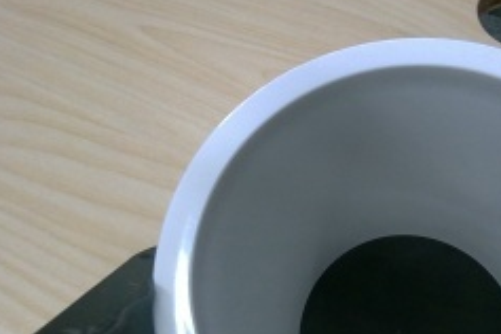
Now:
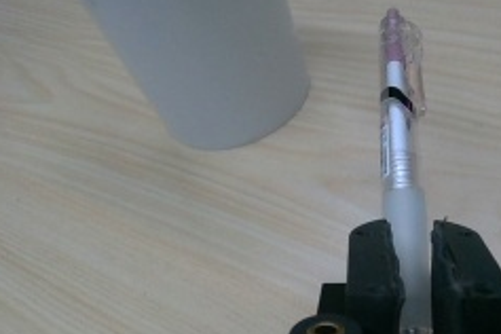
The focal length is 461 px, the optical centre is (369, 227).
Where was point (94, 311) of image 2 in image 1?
out of view
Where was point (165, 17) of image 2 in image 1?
out of view
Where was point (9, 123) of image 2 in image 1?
out of view
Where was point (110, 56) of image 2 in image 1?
out of view
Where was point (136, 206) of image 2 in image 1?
out of view
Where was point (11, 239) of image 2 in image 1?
out of view
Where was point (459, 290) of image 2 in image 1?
on the gripper
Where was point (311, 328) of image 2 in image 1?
on the gripper
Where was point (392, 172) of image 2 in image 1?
out of view
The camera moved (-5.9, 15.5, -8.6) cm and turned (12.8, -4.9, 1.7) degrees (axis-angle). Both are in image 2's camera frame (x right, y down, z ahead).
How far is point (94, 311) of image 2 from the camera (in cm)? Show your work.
Same point in image 1: out of view, so can't triangulate
Depth by eye: about 18.3 cm
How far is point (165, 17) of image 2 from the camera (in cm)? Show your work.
Same point in image 1: out of view, so can't triangulate
Depth by eye: about 17.3 cm
